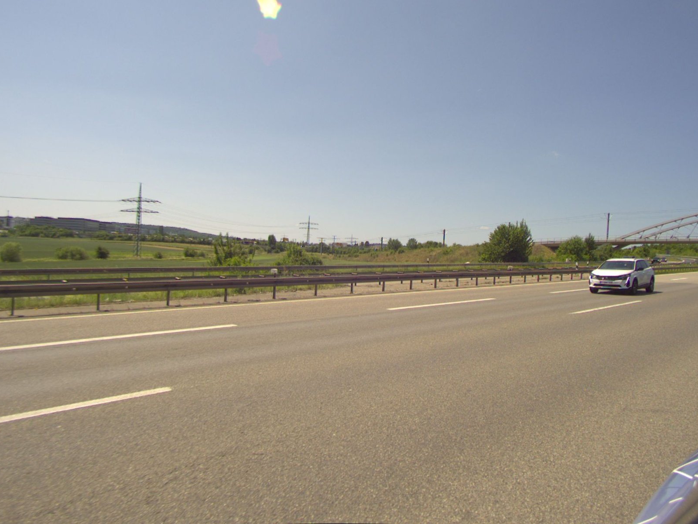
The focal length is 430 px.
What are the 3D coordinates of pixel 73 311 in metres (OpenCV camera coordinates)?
(-7.63, 1.34, 11.83)

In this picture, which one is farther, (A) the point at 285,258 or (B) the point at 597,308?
(A) the point at 285,258

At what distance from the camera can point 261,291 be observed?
19046 mm

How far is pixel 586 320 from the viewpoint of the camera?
10798 mm

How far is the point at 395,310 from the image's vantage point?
497 inches

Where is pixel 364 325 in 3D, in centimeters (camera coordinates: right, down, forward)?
(33, 136, 961)

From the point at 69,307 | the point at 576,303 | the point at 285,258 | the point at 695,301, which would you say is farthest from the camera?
the point at 285,258

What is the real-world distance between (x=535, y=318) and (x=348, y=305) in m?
5.39

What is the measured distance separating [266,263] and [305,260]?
369 centimetres

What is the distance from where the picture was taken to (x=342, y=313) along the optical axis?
460 inches

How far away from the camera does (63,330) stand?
28.6 feet

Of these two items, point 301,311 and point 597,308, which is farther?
point 597,308

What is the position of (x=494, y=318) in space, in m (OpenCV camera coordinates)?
(3.69, 1.38, 11.14)

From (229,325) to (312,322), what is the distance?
1923 mm

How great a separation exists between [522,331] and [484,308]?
13.4 ft

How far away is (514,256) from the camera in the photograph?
7020 centimetres

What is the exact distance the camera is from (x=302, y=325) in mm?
9443

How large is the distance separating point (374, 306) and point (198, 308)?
5282 millimetres

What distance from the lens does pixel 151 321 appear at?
10063 millimetres

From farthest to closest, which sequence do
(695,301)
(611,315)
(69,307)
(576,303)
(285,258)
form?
(285,258) → (695,301) → (576,303) → (69,307) → (611,315)

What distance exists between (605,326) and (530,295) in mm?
8631

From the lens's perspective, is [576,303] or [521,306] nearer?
[521,306]

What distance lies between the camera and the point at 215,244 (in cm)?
3437
